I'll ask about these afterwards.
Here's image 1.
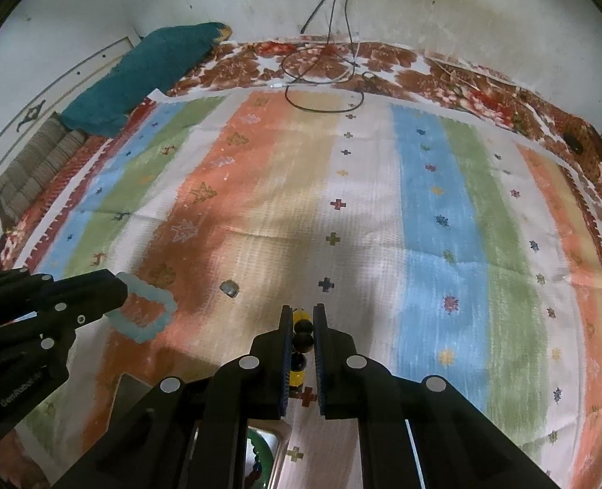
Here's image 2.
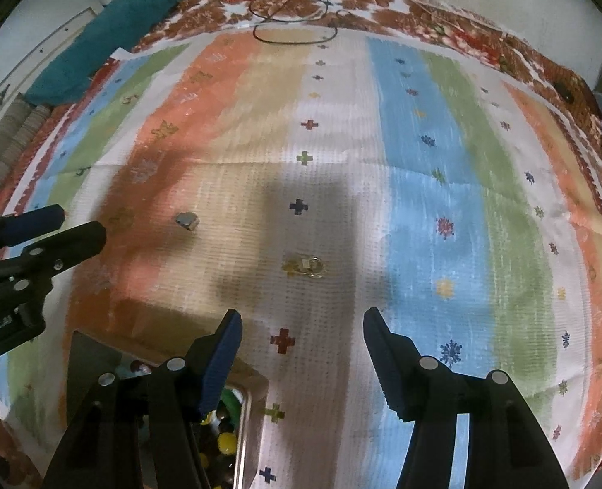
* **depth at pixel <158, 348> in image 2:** 178 millimeters.
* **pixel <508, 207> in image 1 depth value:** 316 millimeters.
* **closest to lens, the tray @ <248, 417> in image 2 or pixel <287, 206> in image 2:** The tray @ <248, 417> in image 2.
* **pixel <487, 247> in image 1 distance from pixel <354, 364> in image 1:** 306 millimeters.
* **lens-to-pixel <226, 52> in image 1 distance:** 680 millimeters.
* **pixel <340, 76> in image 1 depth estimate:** 563 millimeters.
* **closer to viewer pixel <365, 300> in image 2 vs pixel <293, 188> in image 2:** Pixel <365, 300> in image 2.
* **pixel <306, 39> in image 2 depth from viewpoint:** 373 millimeters.
